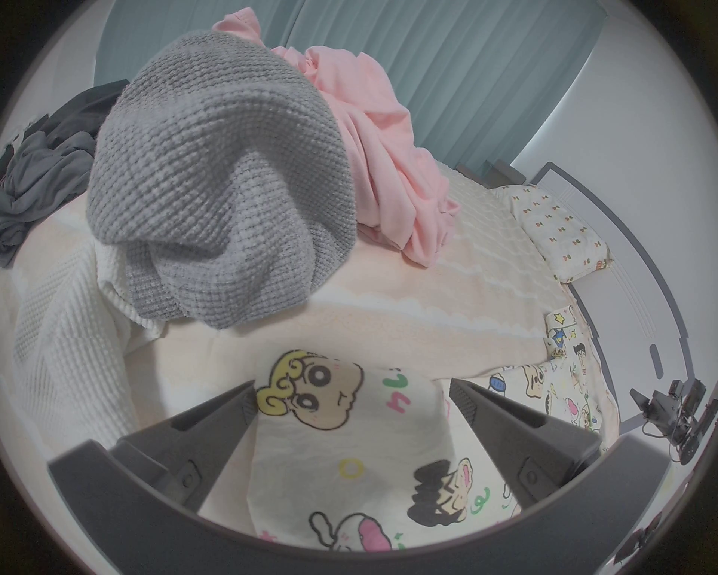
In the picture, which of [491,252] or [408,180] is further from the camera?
[491,252]

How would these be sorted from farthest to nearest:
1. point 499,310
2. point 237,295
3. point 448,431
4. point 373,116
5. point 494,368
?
point 499,310 > point 494,368 > point 373,116 > point 448,431 > point 237,295

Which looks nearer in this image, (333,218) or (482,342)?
(333,218)

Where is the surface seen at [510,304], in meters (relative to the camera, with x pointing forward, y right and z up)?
(0.222, 0.208, -0.023)

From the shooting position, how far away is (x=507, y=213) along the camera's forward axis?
28.83 inches

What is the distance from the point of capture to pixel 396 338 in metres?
0.123

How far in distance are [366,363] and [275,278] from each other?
67 millimetres

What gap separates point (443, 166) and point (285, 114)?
1.005 metres

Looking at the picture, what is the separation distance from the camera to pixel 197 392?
0.208 ft

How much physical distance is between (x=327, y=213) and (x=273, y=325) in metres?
0.065

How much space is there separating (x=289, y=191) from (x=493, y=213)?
73.9 cm

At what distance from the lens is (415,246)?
0.528 feet

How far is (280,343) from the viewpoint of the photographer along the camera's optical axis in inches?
3.66

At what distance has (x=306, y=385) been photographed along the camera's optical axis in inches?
2.96

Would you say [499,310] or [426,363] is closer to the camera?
[426,363]

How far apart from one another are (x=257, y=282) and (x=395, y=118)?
159 mm

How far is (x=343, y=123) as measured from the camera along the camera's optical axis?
0.310 ft

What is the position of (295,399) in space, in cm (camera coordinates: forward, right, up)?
(7.0, -2.5, -4.5)

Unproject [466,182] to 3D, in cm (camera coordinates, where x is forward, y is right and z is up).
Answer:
(75.2, 49.8, 47.8)

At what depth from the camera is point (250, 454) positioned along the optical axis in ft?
0.189

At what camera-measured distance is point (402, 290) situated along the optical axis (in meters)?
0.151

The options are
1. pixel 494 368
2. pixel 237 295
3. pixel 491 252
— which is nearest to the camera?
pixel 237 295

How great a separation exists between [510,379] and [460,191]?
1.977ft
